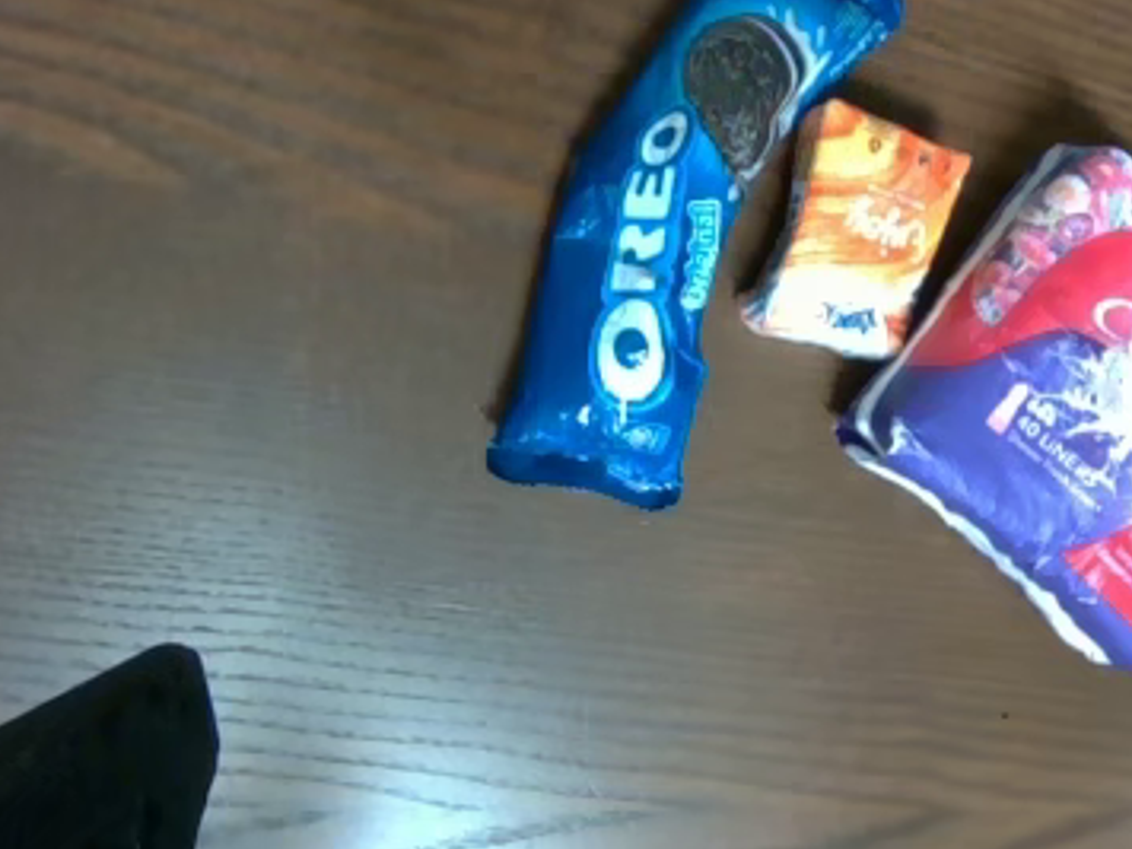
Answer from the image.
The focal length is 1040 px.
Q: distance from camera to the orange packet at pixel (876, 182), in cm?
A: 31.6 cm, roughly.
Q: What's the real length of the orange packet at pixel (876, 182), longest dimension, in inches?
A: I'd put the orange packet at pixel (876, 182) at 2.8 in.
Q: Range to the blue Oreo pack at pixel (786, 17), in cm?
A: It's roughly 30.6 cm from the lens.
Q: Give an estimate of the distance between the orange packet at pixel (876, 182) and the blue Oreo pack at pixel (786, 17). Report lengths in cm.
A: ~5.6 cm
